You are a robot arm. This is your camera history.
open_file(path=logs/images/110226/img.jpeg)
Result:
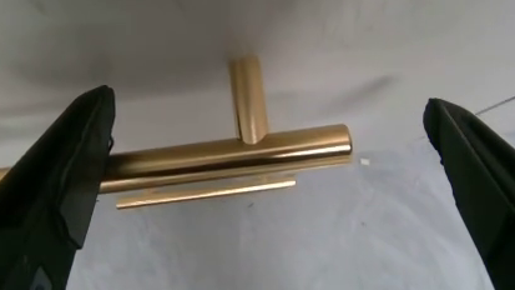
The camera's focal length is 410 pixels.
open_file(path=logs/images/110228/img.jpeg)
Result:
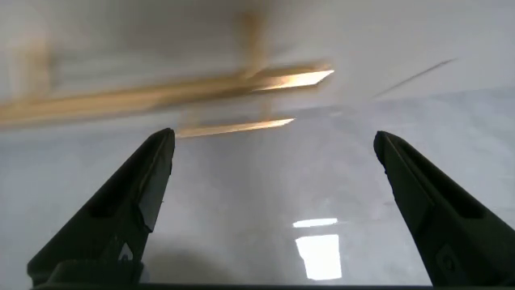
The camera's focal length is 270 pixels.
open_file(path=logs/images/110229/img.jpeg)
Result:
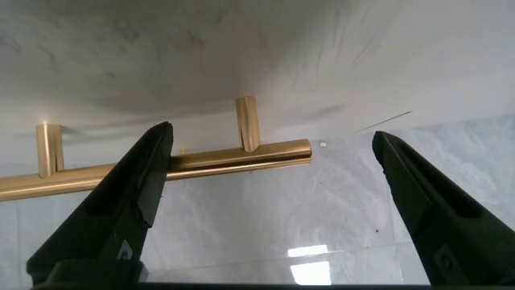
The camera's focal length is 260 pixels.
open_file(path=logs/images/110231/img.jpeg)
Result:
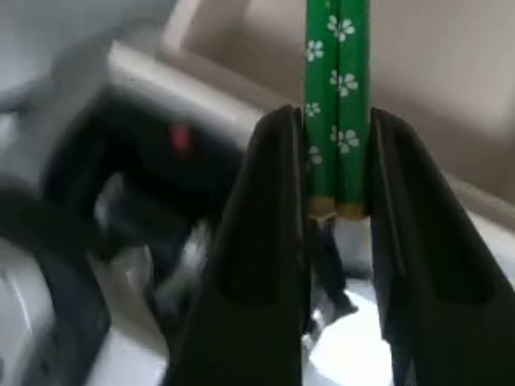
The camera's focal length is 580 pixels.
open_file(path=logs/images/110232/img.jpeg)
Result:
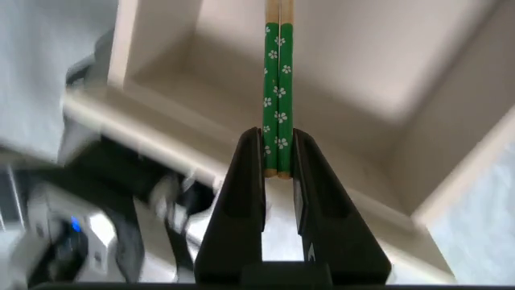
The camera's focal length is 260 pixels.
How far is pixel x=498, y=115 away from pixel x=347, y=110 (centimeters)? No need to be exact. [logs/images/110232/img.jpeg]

Straight line: 17 centimetres.

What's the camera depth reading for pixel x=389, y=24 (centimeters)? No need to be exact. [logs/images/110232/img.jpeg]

I'd say 31 centimetres.

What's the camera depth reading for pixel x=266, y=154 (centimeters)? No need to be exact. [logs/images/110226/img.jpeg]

Estimated at 13 centimetres.

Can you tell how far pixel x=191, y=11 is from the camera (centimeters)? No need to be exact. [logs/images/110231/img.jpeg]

It's about 48 centimetres away.

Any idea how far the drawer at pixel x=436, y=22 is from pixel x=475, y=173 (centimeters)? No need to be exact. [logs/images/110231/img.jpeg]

Estimated: 16 centimetres.

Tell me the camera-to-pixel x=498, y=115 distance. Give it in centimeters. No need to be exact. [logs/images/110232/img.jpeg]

About 21 centimetres from the camera.

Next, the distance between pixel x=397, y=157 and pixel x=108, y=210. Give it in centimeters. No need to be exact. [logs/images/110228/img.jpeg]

~10 centimetres

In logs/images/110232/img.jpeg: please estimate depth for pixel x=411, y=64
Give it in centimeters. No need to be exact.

The camera is 33 centimetres from pixel x=411, y=64.

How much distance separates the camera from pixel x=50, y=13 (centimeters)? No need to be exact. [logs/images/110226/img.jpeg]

11 centimetres or so.

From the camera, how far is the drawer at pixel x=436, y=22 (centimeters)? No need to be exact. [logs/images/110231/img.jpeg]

57 centimetres.

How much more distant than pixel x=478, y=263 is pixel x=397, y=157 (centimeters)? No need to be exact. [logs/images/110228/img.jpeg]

Pixel x=397, y=157 is 3 centimetres farther back.

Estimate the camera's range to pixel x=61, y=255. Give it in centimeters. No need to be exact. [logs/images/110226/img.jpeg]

Roughly 9 centimetres from the viewpoint.

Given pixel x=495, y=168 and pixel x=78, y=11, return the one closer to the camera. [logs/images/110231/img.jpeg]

I'd say pixel x=495, y=168.

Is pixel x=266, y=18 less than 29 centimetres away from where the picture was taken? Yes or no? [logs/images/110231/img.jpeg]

No

